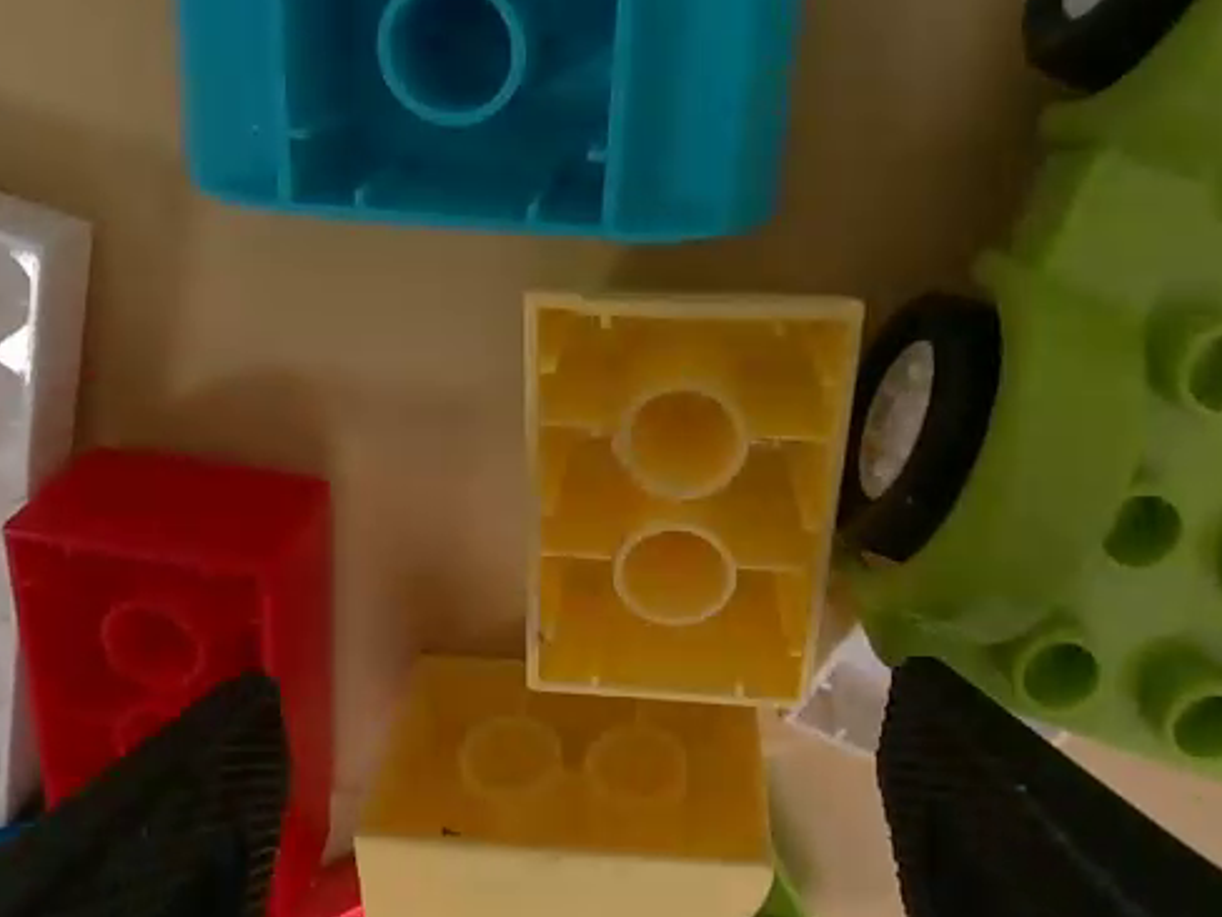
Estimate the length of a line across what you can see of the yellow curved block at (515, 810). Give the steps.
True size ≈ 4.8 cm
Endpoints: (371, 796), (770, 835)
Size in the image = √((770 - 371)² + (835 - 796)²) = 401 px
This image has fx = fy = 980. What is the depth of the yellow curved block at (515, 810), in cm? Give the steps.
Distance from the camera = focal length × true size / size in the image = 980 × 4.8 / 401 = 11.7 cm
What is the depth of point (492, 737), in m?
0.127
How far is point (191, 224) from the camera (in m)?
0.119
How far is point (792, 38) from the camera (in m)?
0.094
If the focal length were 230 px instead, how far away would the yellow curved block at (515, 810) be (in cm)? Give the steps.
Distance from the camera = focal length × true size / size in the image = 230 × 4.8 / 401 = 2.8 cm
